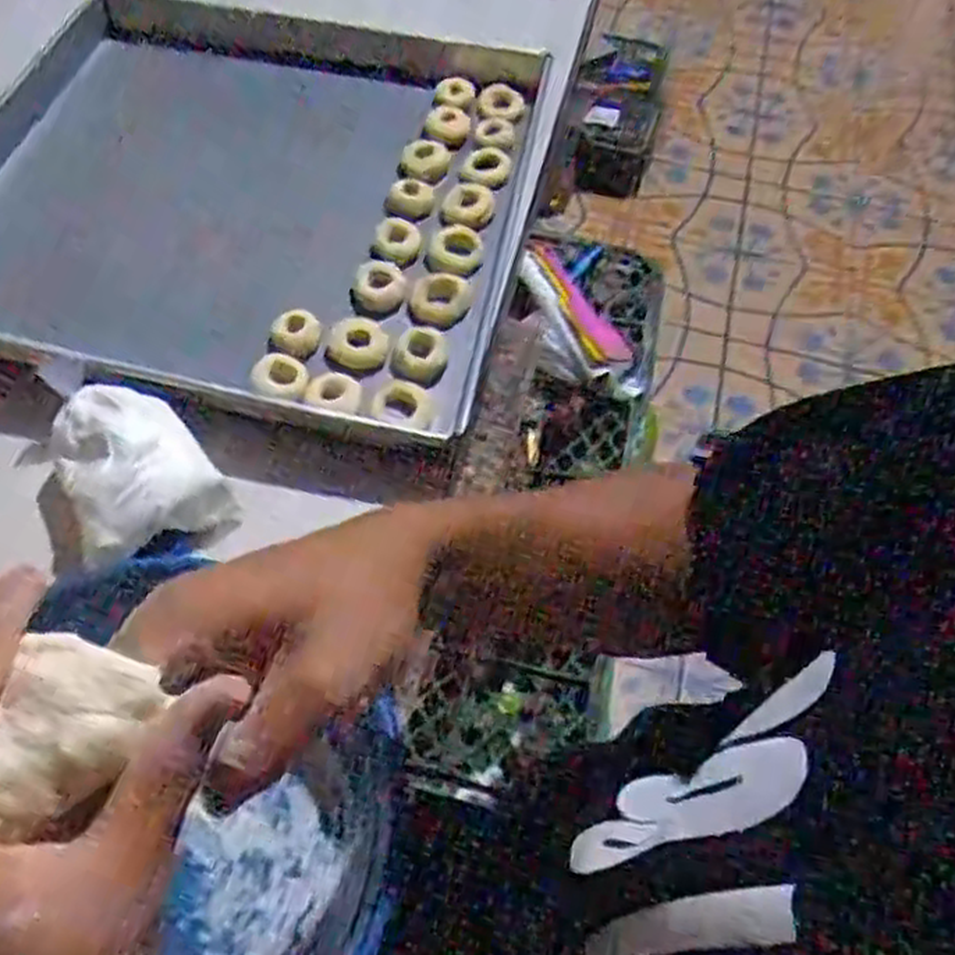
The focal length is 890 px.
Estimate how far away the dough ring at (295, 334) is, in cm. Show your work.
Endpoints: (269, 334), (322, 334)
Real size ≈ 4.1 cm
Size in pixels = 322 - 269 = 53 px
Depth = focal length · real size / size in pixels = 890 · 4.1 / 53 = 68.8 cm
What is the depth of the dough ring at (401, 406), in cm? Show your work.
Endpoints: (370, 403), (432, 403)
Real size ≈ 4.6 cm
Size in pixels = 432 - 370 = 62 px
Depth = focal length · real size / size in pixels = 890 · 4.6 / 62 = 66.0 cm
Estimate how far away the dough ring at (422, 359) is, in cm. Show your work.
Endpoints: (420, 326), (421, 385)
Real size ≈ 4.5 cm
Size in pixels = √((421 - 420)² + (385 - 326)²) = 59 px
Depth = focal length · real size / size in pixels = 890 · 4.5 / 59 = 67.9 cm
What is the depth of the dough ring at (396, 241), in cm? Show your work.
Endpoints: (375, 232), (420, 250)
Real size ≈ 4.2 cm
Size in pixels = √((420 - 375)² + (250 - 232)²) = 48 px
Depth = focal length · real size / size in pixels = 890 · 4.2 / 48 = 77.9 cm
